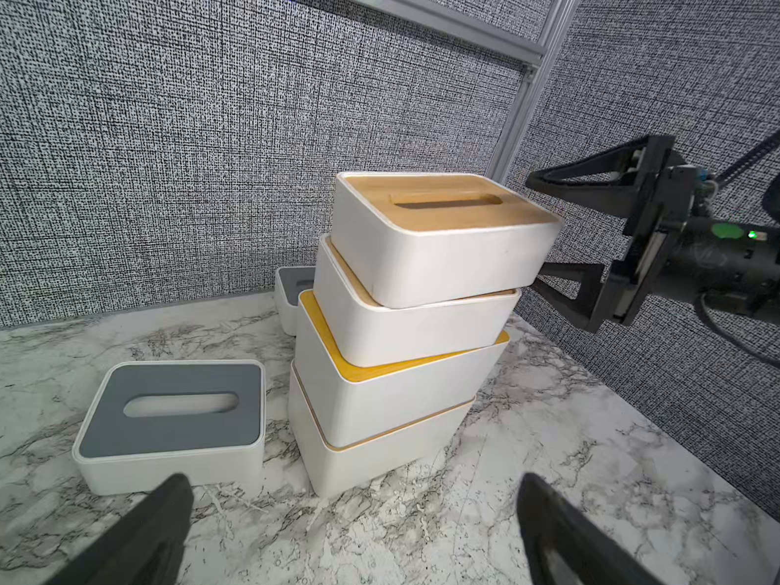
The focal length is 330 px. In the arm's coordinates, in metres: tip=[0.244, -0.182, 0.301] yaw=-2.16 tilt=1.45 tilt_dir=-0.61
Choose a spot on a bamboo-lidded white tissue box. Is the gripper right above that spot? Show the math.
Bamboo-lidded white tissue box: at (437, 237)
Going straight down, the gripper lands: below the picture
Error right in the picture ≈ 0.059 m
Error up in the picture ≈ 0.158 m
Picture right, in the arm's axes = (cos(yaw), sin(yaw)) = (cos(-2.16), sin(-2.16)) = (-0.556, -0.831)
Picture up, in the arm's axes = (-sin(yaw), cos(yaw)) = (0.831, -0.556)
Move = error right × picture right + error up × picture up = 0.059 × (-0.556, -0.831) + 0.158 × (0.831, -0.556) = (0.098, -0.137) m
Target = tip + move = (0.244, -0.182) + (0.098, -0.137) = (0.342, -0.319) m
Distance to move = √(0.098² + (-0.137)²) = 0.168 m
Lined up (within 0.02 m)? 0.168 ≥ 0.02, so no
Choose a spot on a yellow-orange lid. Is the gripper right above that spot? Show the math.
Yellow-orange lid: at (354, 373)
Going straight down, the gripper lands: below the picture
Error right in the picture ≈ 0.028 m
Error up in the picture ≈ 0.147 m
Picture right, in the arm's axes = (cos(yaw), sin(yaw)) = (cos(-2.16), sin(-2.16)) = (-0.556, -0.831)
Picture up, in the arm's axes = (-sin(yaw), cos(yaw)) = (0.831, -0.556)
Move = error right × picture right + error up × picture up = 0.028 × (-0.556, -0.831) + 0.147 × (0.831, -0.556) = (0.107, -0.105) m
Target = tip + move = (0.244, -0.182) + (0.107, -0.105) = (0.351, -0.287) m
Distance to move = √(0.107² + (-0.105)²) = 0.150 m
Lined up (within 0.02 m)? 0.150 ≥ 0.02, so no
